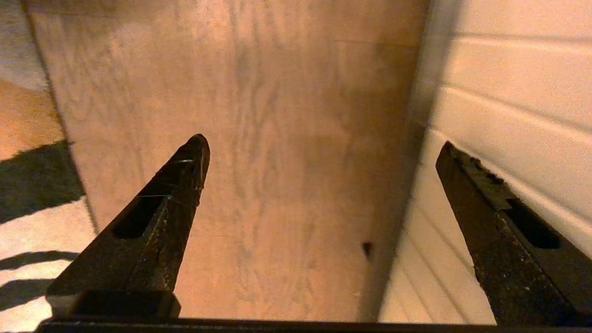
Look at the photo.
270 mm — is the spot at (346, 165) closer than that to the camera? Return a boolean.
false

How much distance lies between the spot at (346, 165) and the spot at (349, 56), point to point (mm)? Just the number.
163

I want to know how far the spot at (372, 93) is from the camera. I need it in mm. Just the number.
436

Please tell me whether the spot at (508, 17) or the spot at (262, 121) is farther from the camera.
spot at (262, 121)

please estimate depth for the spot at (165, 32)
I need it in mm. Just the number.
364

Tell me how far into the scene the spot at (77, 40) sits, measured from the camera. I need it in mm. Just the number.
350

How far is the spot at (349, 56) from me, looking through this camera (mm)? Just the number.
414

